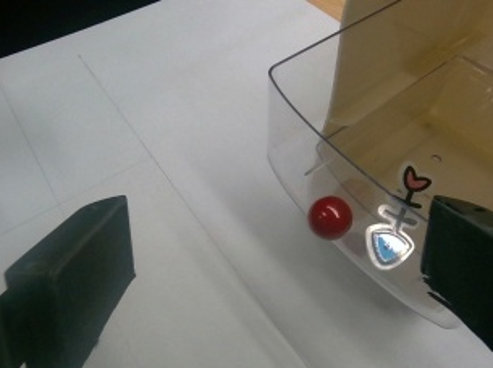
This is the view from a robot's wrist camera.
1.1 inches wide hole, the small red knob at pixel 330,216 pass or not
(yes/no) yes
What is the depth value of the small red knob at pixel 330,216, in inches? 5.2 inches, roughly.
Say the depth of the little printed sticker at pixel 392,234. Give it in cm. Approximately 16.1 centimetres.
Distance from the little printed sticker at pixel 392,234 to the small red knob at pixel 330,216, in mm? About 47 millimetres.
